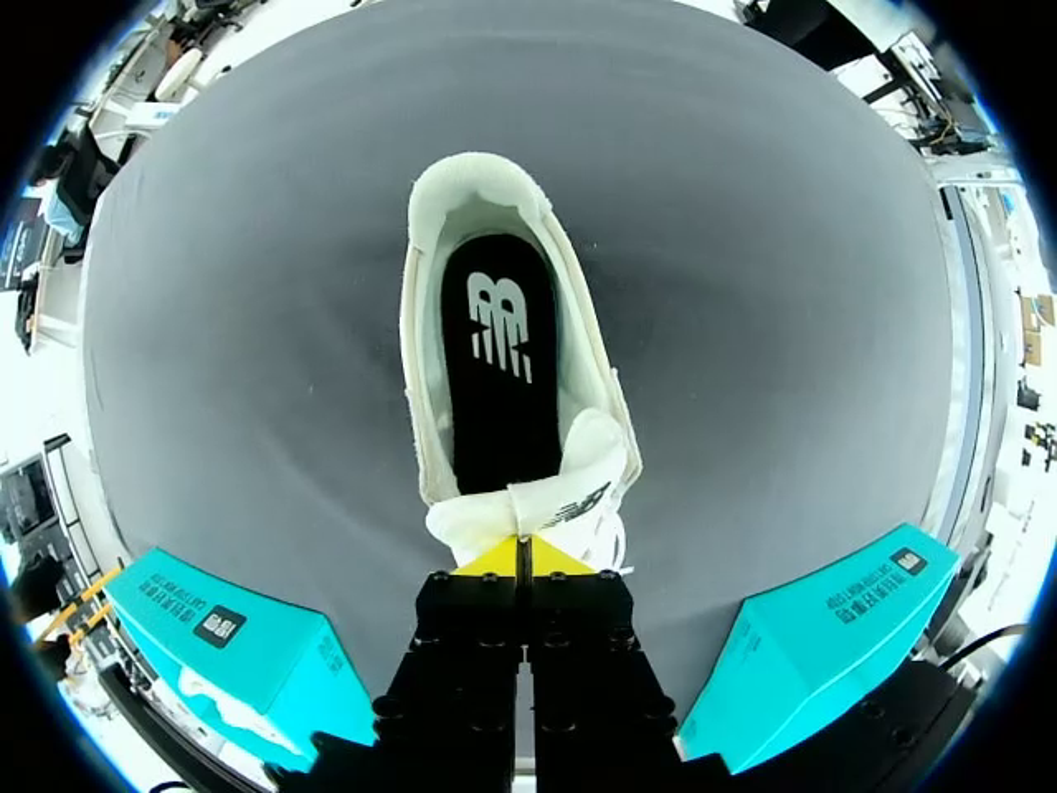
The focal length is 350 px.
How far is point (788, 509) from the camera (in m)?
0.240
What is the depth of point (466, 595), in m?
0.070
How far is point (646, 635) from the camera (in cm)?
25.9
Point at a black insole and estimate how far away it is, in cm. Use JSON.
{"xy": [497, 289], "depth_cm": 17.0}
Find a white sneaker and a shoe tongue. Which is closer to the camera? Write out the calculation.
White sneaker: pixel (507, 375), depth ≈ 18.1 cm
Shoe tongue: pixel (559, 508), depth ≈ 11.1 cm
Compare the depths: 11.1 < 18.1
Closer to the camera: shoe tongue
